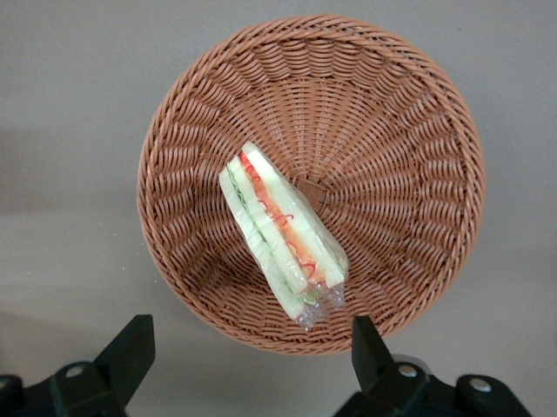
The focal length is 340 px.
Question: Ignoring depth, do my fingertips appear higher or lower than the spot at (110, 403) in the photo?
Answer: higher

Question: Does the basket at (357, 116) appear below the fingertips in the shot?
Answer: no

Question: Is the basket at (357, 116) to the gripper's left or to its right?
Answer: right

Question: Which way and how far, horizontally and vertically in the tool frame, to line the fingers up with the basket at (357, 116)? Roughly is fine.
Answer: 82 millimetres right / 114 millimetres up

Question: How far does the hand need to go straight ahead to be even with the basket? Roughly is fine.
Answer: 160 millimetres

